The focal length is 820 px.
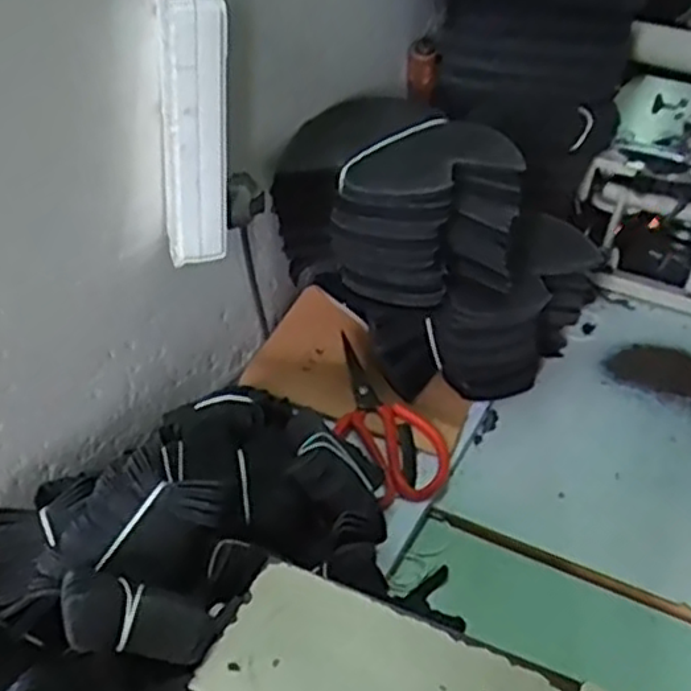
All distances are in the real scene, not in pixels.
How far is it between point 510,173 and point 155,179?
11.07 inches

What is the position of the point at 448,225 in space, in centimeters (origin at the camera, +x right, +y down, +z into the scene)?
(8.5, -9.9, 67.5)

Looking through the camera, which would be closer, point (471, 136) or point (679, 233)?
point (471, 136)

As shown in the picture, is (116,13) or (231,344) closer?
(116,13)

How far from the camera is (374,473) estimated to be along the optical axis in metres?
0.612

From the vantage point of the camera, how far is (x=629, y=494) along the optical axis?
0.701 meters

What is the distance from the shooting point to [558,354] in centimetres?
85.4

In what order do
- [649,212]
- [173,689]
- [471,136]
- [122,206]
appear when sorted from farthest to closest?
[649,212], [471,136], [122,206], [173,689]

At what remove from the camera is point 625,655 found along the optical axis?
23.06 inches

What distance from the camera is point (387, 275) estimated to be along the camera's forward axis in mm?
689

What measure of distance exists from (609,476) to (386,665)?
0.360 metres

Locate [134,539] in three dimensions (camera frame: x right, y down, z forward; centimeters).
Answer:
(-12.2, 11.2, 47.6)

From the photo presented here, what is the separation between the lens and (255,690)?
1.344ft

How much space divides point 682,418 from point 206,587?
0.492 m

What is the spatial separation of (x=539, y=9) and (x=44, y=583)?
0.652 meters

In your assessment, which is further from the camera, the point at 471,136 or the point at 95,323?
the point at 471,136

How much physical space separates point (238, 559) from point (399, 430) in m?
0.260

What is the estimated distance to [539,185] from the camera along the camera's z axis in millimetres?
859

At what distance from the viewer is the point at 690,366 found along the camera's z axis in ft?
2.774

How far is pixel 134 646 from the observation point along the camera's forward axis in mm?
419

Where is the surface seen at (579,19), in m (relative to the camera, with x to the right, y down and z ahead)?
(0.219, -0.305, 0.768)

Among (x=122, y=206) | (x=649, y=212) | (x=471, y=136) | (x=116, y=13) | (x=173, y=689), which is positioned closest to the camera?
(x=173, y=689)

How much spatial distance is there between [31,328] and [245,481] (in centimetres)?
17.6
